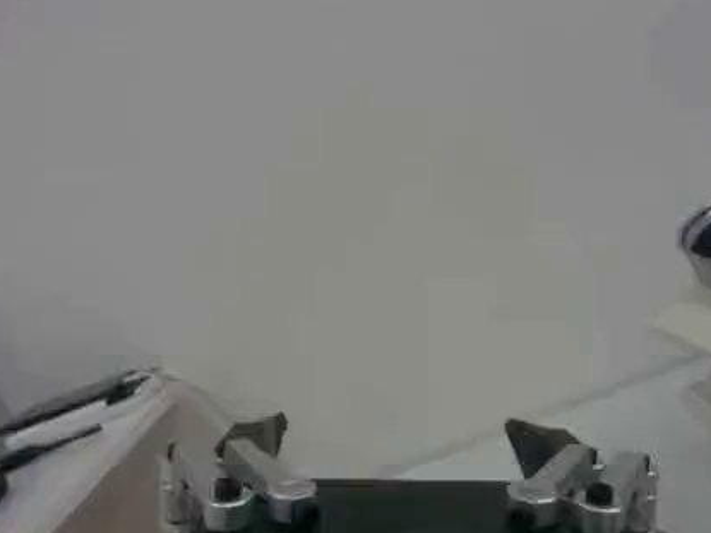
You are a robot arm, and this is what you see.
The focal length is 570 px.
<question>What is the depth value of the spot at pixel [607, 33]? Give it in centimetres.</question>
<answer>59.4 cm</answer>
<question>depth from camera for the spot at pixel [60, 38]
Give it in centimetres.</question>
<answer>64.2 cm</answer>
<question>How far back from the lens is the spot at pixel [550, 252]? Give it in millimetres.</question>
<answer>639 mm</answer>
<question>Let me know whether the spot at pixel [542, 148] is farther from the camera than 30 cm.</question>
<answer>Yep</answer>
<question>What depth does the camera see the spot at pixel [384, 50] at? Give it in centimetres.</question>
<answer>61.5 cm</answer>
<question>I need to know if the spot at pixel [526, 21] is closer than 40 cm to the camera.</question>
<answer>Nope</answer>
